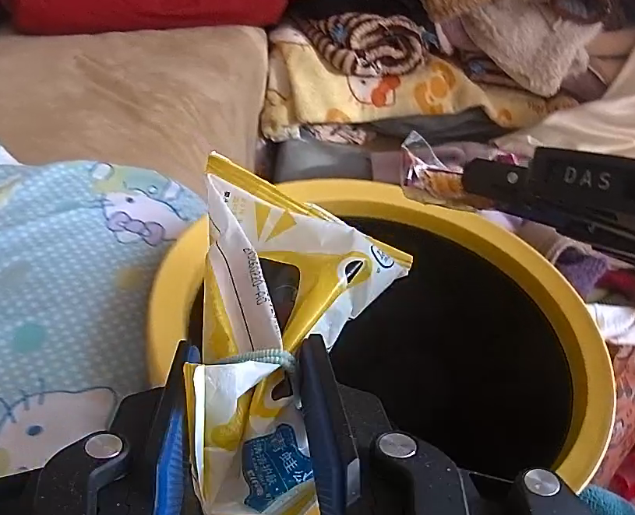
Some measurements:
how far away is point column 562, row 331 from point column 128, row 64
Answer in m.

0.589

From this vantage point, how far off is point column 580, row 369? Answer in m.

0.254

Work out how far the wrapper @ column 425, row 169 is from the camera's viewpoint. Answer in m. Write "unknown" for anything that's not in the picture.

0.243

